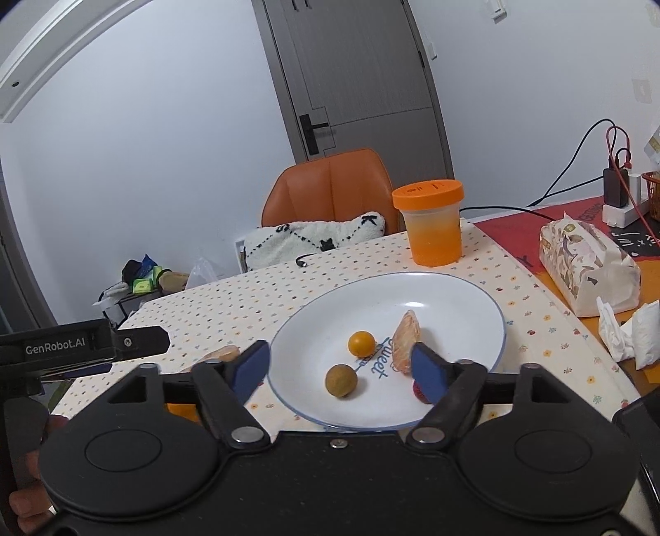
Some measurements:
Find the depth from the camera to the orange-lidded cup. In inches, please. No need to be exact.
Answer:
Estimated at 15 in.
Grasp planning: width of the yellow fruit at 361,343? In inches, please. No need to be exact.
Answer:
About 1 in across.
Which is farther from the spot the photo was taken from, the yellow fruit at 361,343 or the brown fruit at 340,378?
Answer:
The yellow fruit is the farther one.
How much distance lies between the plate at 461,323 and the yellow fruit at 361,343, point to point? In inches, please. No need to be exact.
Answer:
It comes to 4 in.
